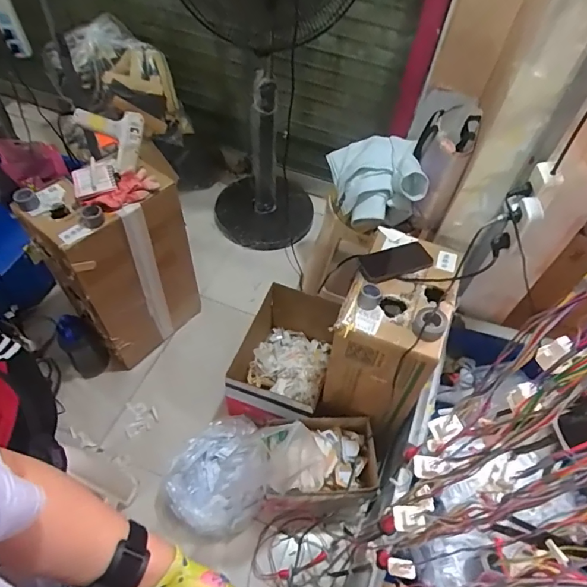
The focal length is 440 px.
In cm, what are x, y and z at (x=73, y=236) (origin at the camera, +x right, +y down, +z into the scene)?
(-50.4, -13.2, 100.5)

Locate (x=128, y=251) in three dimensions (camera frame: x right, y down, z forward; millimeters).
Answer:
(-420, -106, 1111)

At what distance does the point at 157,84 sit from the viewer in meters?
1.726

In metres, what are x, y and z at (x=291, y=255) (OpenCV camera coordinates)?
(-0.008, -0.155, 1.777)

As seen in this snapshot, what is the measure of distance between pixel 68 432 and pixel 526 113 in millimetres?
1441

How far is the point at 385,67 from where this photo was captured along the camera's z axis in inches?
71.36

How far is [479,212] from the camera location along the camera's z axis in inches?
40.60

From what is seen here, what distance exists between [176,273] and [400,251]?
0.669 meters

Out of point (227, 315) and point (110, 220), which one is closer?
point (110, 220)

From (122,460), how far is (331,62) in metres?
1.660

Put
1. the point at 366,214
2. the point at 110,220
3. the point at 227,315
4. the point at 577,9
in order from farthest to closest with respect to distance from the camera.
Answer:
the point at 227,315, the point at 366,214, the point at 110,220, the point at 577,9

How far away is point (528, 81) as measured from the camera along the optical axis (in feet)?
2.623

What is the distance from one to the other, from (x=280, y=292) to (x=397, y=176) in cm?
49.1

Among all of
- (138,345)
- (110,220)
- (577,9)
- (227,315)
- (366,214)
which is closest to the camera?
(577,9)

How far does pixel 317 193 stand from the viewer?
1954mm

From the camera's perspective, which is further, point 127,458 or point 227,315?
point 227,315

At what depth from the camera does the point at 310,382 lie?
1375 mm

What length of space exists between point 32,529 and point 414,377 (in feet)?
2.361

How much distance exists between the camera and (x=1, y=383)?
2.373 ft

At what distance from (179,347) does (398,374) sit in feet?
2.662

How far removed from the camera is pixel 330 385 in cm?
109.1

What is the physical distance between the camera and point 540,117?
2.734ft
